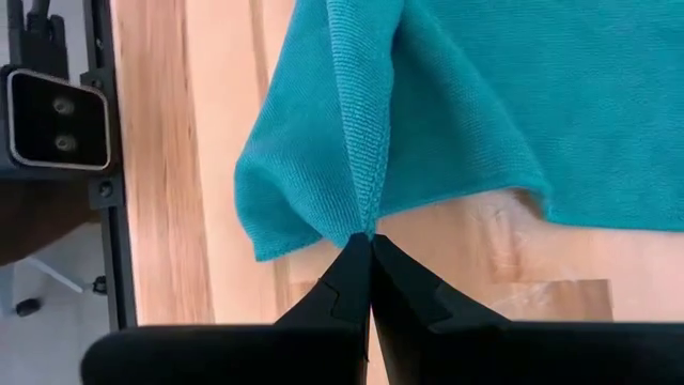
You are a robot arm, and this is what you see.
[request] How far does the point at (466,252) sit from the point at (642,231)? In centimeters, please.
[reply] About 6.3 cm
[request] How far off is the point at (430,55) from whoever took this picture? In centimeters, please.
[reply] About 13.9 cm
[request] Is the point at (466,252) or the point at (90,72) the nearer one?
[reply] The point at (466,252)
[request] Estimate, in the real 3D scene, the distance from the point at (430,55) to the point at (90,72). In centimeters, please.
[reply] About 19.3 cm
